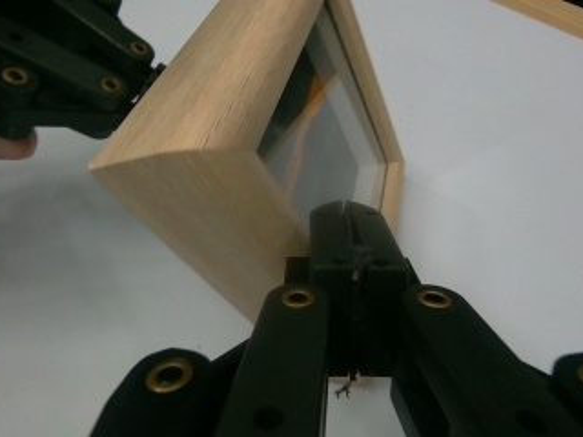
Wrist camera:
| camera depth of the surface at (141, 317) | 18.1 cm |
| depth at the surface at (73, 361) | 17.0 cm |
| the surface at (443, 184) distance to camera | 22.0 cm |
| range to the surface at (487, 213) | 20.6 cm |
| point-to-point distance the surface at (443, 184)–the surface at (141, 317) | 17.1 cm |
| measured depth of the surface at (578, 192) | 21.1 cm |
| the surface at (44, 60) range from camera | 10.7 cm |
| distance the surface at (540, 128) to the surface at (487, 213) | 8.6 cm |
